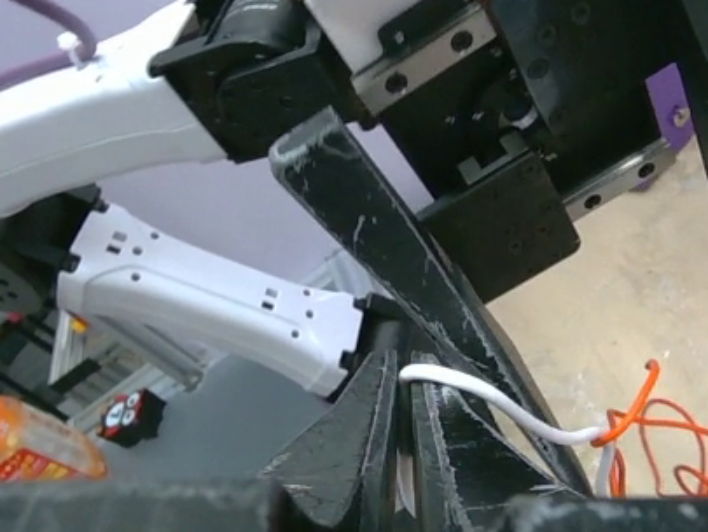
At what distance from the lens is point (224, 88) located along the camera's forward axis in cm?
27.6

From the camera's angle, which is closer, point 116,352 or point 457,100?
point 457,100

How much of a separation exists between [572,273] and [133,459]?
1.769 feet

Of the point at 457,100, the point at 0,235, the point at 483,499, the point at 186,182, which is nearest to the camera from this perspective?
the point at 483,499

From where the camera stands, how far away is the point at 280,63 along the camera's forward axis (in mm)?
258

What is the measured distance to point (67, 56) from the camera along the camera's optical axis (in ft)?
1.12

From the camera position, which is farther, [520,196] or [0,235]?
[0,235]

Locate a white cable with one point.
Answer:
[528, 417]

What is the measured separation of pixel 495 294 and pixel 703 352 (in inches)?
13.37

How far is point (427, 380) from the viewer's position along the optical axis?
0.12 m

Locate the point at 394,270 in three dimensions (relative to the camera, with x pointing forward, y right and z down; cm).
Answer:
(18.2, 1.1, 0.1)

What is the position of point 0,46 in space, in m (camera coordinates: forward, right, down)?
(0.616, -0.301, -0.188)

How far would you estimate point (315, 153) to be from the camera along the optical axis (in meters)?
0.17

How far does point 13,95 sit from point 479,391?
1.050 feet

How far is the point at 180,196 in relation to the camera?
2.405ft

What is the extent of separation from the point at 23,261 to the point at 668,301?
465mm

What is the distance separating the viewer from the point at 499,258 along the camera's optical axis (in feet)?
0.73

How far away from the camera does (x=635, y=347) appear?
529mm
